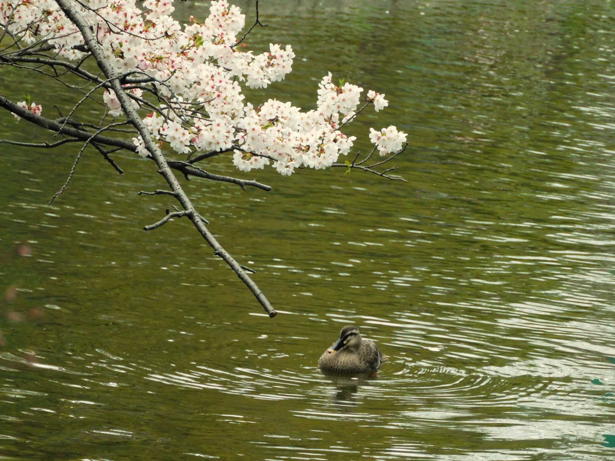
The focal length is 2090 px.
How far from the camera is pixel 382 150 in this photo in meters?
28.8

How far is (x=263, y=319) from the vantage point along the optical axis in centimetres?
3512

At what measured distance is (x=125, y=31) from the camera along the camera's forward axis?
21.3 meters

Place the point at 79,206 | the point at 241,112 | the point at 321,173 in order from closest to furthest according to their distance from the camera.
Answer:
the point at 241,112 < the point at 79,206 < the point at 321,173

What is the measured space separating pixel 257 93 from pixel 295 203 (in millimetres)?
21709

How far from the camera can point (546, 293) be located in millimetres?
40156

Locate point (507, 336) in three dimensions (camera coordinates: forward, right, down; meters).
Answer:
(34.87, 3.35, 1.78)

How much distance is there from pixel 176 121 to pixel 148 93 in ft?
118

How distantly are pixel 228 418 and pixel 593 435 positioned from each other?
5.01 metres

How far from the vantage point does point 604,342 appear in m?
35.0

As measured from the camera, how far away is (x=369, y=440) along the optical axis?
26312mm

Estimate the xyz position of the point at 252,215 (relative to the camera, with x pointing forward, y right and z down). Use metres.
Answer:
(47.28, -1.25, -0.34)

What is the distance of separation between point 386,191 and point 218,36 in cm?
2863

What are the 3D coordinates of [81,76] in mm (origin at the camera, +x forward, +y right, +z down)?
(23094, -2505, -1707)

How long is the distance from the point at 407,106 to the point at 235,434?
51.5 metres

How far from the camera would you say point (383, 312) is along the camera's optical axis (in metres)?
36.5

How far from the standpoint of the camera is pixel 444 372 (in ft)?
103

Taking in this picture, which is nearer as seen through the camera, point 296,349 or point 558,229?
point 296,349

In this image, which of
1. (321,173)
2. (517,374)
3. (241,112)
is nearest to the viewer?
(241,112)

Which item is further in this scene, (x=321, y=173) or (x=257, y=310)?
(x=321, y=173)

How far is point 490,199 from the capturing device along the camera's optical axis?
181 ft

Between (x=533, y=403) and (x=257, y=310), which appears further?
(x=257, y=310)

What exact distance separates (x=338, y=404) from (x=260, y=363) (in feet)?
6.79
